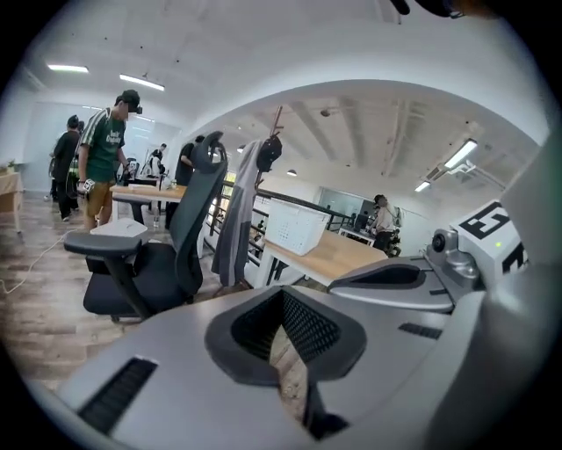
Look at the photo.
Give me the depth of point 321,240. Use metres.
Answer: 0.969
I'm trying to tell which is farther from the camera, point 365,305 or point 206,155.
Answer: point 206,155
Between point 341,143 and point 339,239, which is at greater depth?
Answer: point 341,143
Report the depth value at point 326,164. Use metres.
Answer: 5.960
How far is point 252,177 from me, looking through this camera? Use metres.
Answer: 0.925
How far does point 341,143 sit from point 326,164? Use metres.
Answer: 1.625
